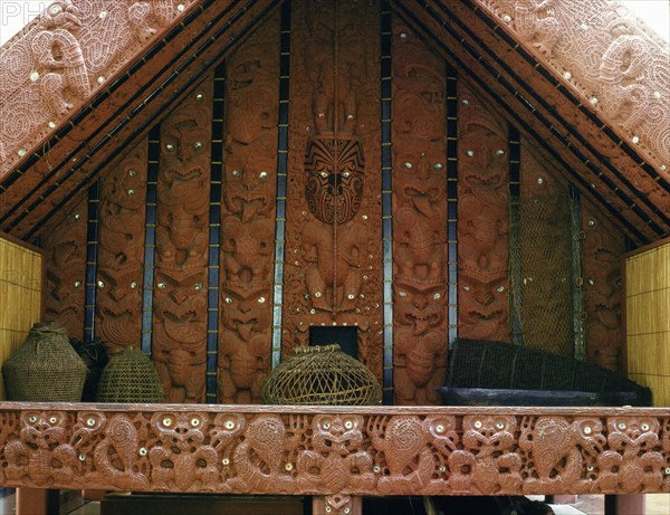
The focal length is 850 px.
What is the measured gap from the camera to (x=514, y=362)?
18.5 feet

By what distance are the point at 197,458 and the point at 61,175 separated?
2.08 metres

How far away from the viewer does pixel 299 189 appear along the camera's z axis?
19.7ft

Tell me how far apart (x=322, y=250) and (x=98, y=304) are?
158cm

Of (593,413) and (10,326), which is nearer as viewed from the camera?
(593,413)

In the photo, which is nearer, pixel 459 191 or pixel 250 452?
pixel 250 452

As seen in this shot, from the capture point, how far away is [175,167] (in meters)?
5.99

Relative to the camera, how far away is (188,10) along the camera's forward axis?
4613 mm

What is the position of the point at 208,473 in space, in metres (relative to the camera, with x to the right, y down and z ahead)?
(-0.63, 1.07, 4.24)

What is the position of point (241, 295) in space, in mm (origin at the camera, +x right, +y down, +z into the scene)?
(-643, 262, 5879)

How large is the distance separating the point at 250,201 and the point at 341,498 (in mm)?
2424

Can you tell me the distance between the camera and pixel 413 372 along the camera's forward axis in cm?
585

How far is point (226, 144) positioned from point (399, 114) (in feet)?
4.09

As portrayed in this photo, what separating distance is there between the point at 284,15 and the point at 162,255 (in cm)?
193

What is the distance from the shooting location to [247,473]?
4.24 meters

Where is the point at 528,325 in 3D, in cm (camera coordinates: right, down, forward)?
(134, 47, 590)

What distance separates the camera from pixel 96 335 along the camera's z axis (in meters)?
5.82

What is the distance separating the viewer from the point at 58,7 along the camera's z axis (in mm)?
4641

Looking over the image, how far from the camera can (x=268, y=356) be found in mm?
5824

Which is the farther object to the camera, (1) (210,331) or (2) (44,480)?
(1) (210,331)

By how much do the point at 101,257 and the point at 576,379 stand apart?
330cm
